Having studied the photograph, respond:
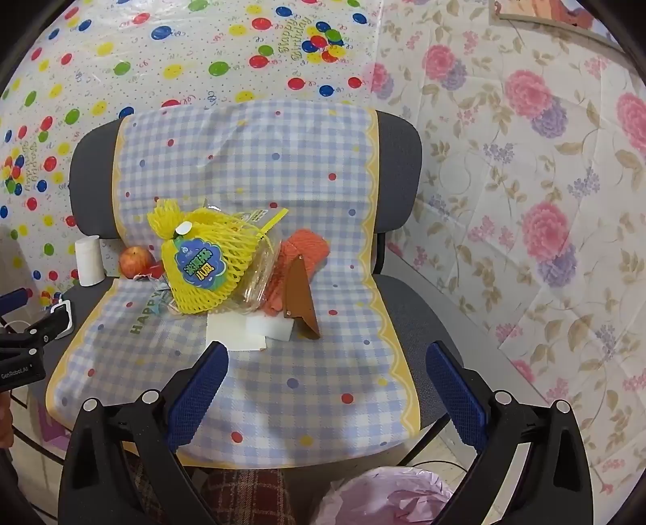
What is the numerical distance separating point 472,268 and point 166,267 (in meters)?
0.585

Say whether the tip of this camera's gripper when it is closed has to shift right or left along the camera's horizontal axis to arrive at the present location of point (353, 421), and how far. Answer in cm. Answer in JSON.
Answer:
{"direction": "right", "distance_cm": 3.3}

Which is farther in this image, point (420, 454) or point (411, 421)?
point (420, 454)

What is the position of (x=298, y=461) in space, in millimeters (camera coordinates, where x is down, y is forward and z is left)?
(231, 245, 33)

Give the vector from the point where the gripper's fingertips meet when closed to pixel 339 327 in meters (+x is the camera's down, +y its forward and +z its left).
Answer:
(0.049, 0.273, -0.022)

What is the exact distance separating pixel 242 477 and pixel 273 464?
0.096 m

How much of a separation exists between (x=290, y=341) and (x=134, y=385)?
0.805ft

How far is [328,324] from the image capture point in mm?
405

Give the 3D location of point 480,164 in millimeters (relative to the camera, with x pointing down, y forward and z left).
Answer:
(-239, 421, -332)

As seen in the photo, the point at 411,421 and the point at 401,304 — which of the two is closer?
the point at 411,421

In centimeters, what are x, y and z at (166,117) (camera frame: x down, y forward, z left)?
(-31.9, 34.9, 32.1)

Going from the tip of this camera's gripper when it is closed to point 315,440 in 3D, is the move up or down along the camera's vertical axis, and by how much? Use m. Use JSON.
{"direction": "down", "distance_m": 0.161}

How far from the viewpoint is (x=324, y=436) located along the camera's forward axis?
25.4cm

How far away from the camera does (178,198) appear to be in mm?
405

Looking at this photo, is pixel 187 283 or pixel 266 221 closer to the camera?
pixel 187 283

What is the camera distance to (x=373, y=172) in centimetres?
47.2

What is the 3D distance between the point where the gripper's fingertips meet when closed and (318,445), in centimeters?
20.6

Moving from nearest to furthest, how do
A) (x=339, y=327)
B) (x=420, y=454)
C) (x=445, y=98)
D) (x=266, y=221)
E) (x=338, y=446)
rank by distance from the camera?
(x=338, y=446) → (x=266, y=221) → (x=339, y=327) → (x=445, y=98) → (x=420, y=454)

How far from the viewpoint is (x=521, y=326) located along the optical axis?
1.292 ft

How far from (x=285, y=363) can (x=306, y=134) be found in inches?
16.26

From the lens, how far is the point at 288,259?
16.44 inches

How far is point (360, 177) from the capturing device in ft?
1.552

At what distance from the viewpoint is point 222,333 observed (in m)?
0.342

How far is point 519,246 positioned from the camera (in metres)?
0.383

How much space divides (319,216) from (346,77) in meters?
0.495

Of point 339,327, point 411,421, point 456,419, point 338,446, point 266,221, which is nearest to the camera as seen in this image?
point 456,419

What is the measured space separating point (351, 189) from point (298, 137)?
0.493 feet
